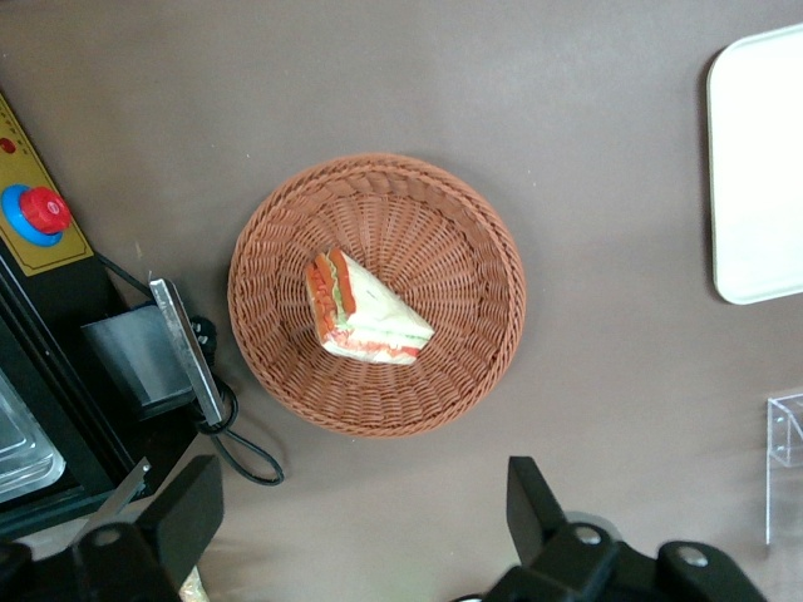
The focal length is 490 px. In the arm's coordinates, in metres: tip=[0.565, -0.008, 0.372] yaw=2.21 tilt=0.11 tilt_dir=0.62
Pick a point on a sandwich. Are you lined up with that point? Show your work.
Sandwich: pixel (364, 322)
Where the gripper would land: (392, 262)
Gap right in the picture ≈ -0.022 m
Gap up in the picture ≈ -0.032 m
Picture right, in the arm's axes = (cos(yaw), sin(yaw)) = (cos(2.21), sin(2.21)) = (-0.597, 0.803)
Picture up, in the arm's axes = (-sin(yaw), cos(yaw)) = (-0.803, -0.597)
Move = gap right * picture right + gap up * picture up = -0.022 * (-0.597, 0.803) + (-0.032) * (-0.803, -0.597) = (0.039, 0.001) m
Goal = tip + move = (0.565, -0.008) + (0.039, 0.001) = (0.604, -0.007) m
Distance to move = sqrt(0.039^2 + 0.001^2) = 0.039 m
Lined up (within 0.02 m)? 0.039 >= 0.02, so no
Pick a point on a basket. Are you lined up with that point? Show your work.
Basket: pixel (397, 213)
Where the gripper would land: (392, 262)
Gap right in the picture ≈ 0.005 m
Gap up in the picture ≈ 0.051 m
Picture right, in the arm's axes = (cos(yaw), sin(yaw)) = (cos(2.21), sin(2.21)) = (-0.597, 0.803)
Picture up, in the arm's axes = (-sin(yaw), cos(yaw)) = (-0.803, -0.597)
Move = gap right * picture right + gap up * picture up = 0.005 * (-0.597, 0.803) + 0.051 * (-0.803, -0.597) = (-0.044, -0.026) m
Goal = tip + move = (0.565, -0.008) + (-0.044, -0.026) = (0.521, -0.034) m
Distance to move = sqrt((-0.044)^2 + (-0.026)^2) = 0.051 m
Lined up (within 0.02 m)? 0.051 >= 0.02, so no
